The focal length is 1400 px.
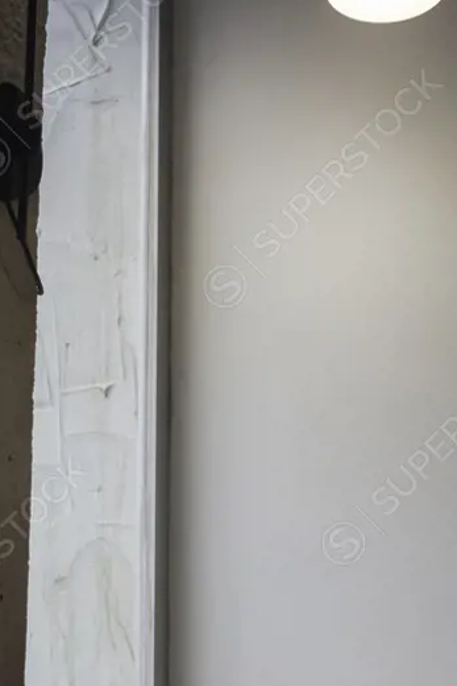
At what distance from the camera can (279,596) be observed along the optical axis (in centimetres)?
277

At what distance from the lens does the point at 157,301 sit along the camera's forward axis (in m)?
3.03

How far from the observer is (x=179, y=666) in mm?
2820

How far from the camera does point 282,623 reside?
2751mm

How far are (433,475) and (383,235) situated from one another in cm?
53

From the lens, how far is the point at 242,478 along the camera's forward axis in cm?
289

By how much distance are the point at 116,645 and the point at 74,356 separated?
2.08 ft

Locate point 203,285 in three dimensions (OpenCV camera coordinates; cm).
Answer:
(-5, -12, 307)

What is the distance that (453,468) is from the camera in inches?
107

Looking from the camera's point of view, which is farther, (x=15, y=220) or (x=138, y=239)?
(x=138, y=239)

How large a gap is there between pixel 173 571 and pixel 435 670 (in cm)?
60

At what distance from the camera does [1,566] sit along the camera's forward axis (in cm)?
164

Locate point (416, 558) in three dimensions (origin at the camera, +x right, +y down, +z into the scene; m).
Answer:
(0.37, 0.42, 2.69)

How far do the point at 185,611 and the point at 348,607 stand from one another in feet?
1.17

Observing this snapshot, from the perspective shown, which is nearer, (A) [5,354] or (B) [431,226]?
(A) [5,354]

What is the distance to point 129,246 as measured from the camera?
10.1ft

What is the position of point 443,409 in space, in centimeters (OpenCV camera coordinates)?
(42, 13, 277)

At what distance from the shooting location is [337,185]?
301 centimetres

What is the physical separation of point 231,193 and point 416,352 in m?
0.59

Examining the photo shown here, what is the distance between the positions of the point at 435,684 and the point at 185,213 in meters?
1.18
